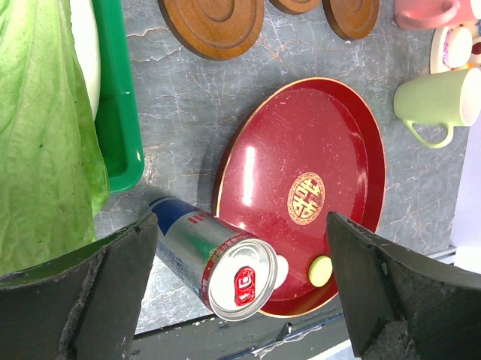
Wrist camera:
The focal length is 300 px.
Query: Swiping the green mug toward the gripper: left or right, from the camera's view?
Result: left
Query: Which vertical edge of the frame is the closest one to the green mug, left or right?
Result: right
